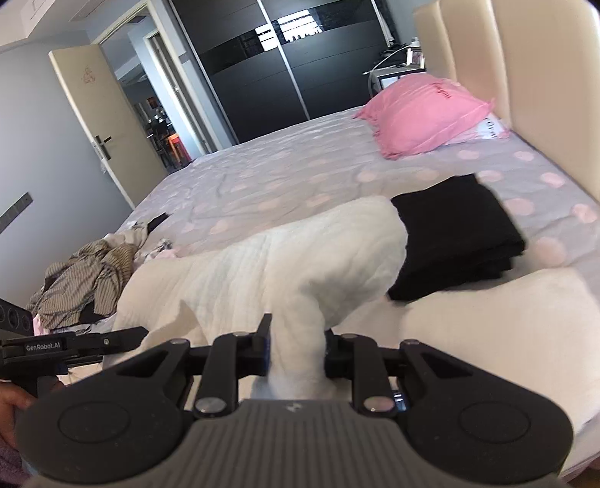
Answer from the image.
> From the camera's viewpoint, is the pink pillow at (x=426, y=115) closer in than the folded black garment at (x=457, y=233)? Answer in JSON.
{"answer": false}
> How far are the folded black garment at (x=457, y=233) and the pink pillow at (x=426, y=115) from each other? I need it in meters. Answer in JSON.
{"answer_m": 0.58}
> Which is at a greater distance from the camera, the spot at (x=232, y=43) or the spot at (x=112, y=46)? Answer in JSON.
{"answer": "spot at (x=112, y=46)"}
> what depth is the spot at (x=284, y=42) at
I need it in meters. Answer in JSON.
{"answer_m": 2.06}
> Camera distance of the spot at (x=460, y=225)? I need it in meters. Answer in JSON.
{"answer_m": 0.41}
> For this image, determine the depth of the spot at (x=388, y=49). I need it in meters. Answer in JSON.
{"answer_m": 1.85}
